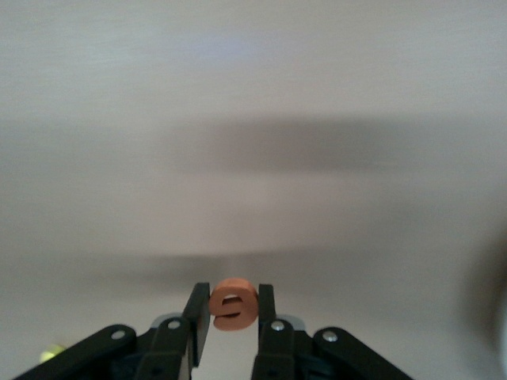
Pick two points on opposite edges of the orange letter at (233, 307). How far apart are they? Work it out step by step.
Actual size ≈ 2.6 cm
Endpoints: (233, 278), (233, 330)
Size in the image = 330 - 278 = 52 px
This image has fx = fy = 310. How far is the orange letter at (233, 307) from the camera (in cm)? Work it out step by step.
Distance from the camera = focal length * actual size / size in the image = 310 * 2.6 / 52 = 15.5 cm
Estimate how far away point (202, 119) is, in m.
0.174
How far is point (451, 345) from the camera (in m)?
0.225
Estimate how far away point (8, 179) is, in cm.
18.0
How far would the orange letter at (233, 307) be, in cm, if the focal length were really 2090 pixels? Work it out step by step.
Distance from the camera = focal length * actual size / size in the image = 2090 * 2.6 / 52 = 104.5 cm
